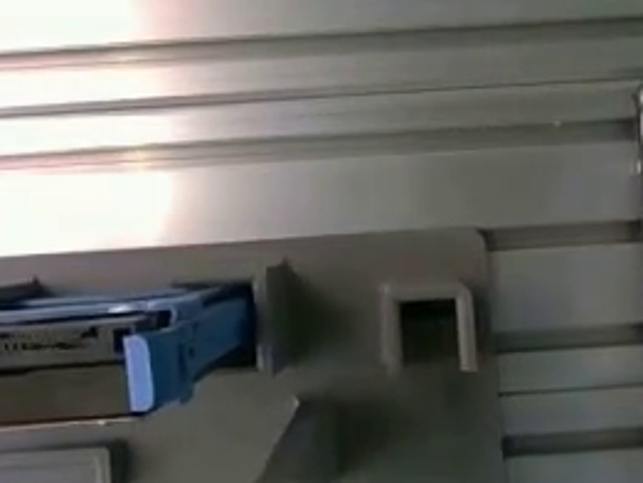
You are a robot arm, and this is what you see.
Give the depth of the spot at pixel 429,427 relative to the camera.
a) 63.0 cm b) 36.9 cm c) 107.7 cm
b)
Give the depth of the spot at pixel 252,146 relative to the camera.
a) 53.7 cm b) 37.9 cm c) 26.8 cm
b)
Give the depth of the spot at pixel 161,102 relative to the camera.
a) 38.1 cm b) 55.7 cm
a)
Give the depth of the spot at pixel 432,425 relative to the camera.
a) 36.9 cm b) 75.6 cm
a)
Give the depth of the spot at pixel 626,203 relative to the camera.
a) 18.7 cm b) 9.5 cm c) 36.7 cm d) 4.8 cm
c)
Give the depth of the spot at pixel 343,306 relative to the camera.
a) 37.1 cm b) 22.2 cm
a)
